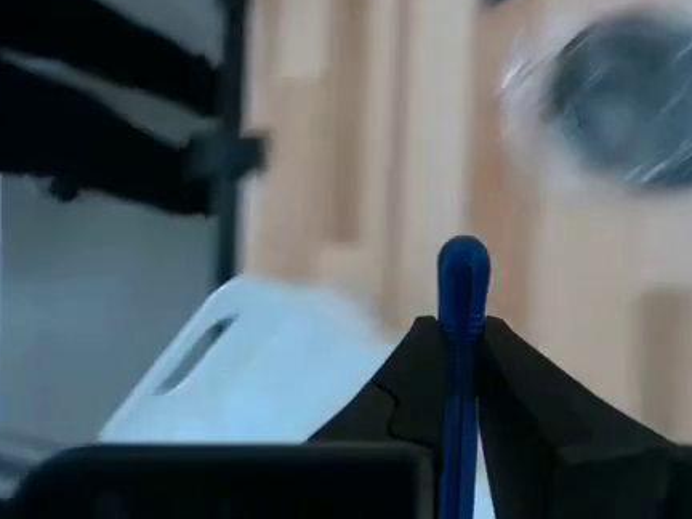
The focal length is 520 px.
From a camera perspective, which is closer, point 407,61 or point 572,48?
point 572,48

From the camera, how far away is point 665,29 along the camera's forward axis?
22.9 cm

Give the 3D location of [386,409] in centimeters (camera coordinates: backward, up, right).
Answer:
(-6.7, -1.9, 0.5)

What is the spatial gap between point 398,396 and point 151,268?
1305mm

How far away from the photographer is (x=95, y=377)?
4.524 feet

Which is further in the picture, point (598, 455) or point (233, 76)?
point (233, 76)

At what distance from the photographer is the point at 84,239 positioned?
139.9cm

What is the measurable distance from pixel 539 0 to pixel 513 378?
0.817 ft

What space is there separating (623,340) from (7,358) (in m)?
1.681

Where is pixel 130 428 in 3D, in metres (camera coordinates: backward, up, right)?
(-0.280, -0.086, -0.109)

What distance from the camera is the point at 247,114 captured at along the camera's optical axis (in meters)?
0.333

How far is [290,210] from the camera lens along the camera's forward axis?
1.052ft

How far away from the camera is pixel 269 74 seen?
1.070ft

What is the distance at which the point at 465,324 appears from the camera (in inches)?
3.85

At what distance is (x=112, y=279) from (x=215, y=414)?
3.733ft

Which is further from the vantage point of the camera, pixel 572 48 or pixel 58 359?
pixel 58 359

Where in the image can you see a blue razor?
(460, 337)

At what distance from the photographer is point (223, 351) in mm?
311
